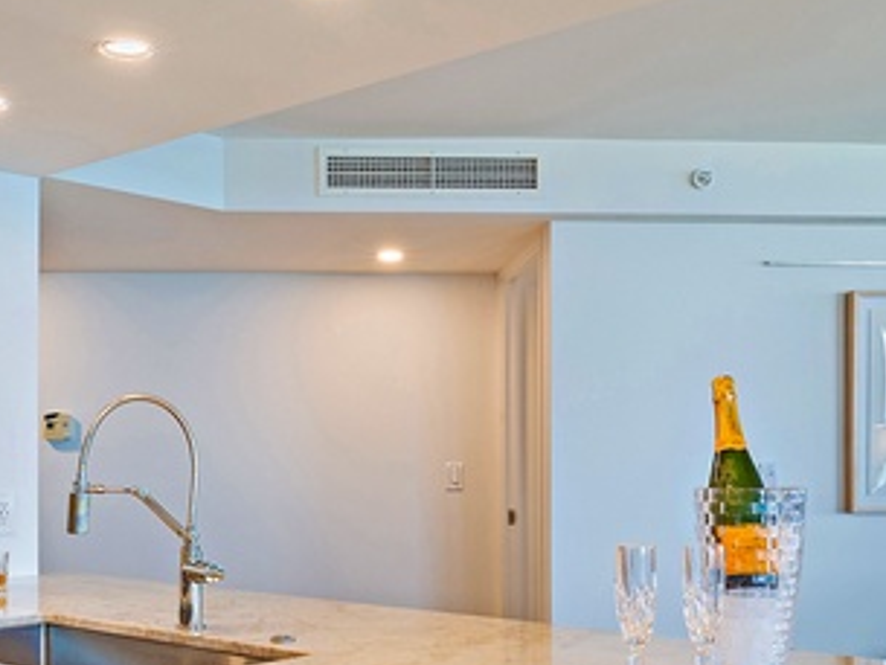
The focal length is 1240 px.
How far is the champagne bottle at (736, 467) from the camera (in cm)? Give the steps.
Edges: (722, 374), (747, 587)
Physical size ≈ 26.3 cm
Size in pixels = √((747 − 722)² + (587 − 374)²) = 214 px
Depth = focal length × physical size / size in pixels = 1240 × 26.3 / 214 = 152.4 cm
